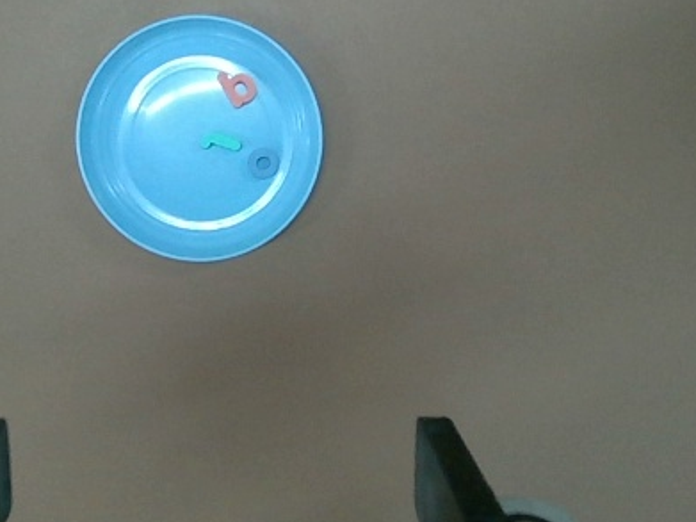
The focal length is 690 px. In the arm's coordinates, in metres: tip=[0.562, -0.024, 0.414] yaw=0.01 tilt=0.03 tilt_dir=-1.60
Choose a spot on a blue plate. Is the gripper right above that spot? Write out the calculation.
Blue plate: pixel (200, 136)
Spot straight below the gripper: (247, 189)
Offset right in the image ~ -0.038 m
Offset up in the image ~ 0.045 m
Image right, in the arm's axes = (cos(yaw), sin(yaw)) = (cos(0.01), sin(0.01)) = (1.000, 0.010)
Image up, in the arm's axes = (-sin(yaw), cos(yaw)) = (-0.010, 1.000)
Move = offset right * image right + offset up * image up = -0.038 * (1.000, 0.010) + 0.045 * (-0.010, 1.000) = (-0.038, 0.045) m
New position = tip + move = (0.562, -0.024) + (-0.038, 0.045) = (0.524, 0.021) m
Distance to move = sqrt((-0.038)**2 + 0.045**2) = 0.059 m
Lined up (within 0.02 m)? 0.059 >= 0.02, so no
